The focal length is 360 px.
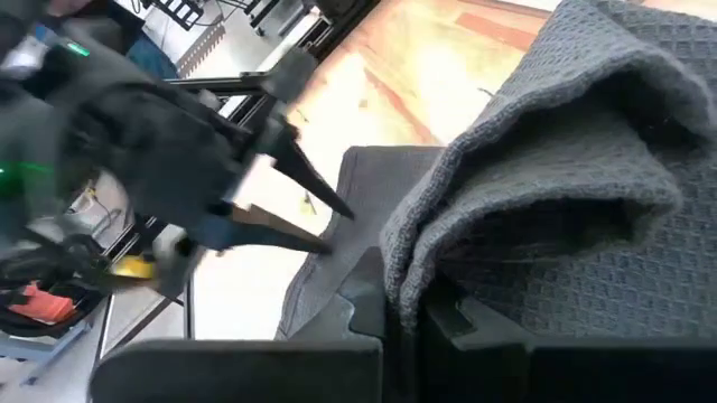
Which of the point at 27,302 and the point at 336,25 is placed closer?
the point at 336,25

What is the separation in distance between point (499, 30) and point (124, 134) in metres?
0.291

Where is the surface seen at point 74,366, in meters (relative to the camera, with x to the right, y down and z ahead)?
(-1.846, 1.082, 2.351)

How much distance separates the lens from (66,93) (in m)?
0.180

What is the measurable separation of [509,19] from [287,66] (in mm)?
205

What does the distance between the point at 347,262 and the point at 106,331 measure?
8.950 feet

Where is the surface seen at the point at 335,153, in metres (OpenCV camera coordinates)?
(-0.022, -0.048, 0.371)

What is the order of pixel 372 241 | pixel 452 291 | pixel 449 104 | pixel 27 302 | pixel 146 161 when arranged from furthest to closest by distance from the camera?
pixel 27 302, pixel 449 104, pixel 372 241, pixel 146 161, pixel 452 291

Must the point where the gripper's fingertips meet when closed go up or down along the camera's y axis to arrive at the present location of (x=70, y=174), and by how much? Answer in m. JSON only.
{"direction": "up", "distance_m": 0.032}

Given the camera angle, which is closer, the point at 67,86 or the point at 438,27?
the point at 67,86

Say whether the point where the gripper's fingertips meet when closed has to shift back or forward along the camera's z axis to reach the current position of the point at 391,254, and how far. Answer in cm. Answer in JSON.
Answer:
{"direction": "back", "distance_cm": 2.7}

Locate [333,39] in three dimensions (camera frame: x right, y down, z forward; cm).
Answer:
(-3.2, -22.1, 49.6)

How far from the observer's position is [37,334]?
98.38 inches

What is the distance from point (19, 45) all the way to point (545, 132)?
229 millimetres

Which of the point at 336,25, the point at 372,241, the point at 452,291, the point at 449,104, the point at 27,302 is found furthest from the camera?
the point at 27,302

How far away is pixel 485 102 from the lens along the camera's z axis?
27.9 centimetres

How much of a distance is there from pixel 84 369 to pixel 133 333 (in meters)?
0.501

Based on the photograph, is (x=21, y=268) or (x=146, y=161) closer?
(x=146, y=161)

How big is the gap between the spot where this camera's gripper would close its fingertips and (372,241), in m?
0.141

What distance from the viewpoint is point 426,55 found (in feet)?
1.168

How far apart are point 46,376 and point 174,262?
3.378m

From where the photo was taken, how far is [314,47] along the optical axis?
0.484 m

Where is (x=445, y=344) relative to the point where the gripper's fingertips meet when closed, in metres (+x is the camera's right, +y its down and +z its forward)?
(0.005, 0.006, -0.047)

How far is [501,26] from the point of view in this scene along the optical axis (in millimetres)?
308

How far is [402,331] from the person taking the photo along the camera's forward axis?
7.6 cm

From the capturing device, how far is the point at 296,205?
36.9 cm

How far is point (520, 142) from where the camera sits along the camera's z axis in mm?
88
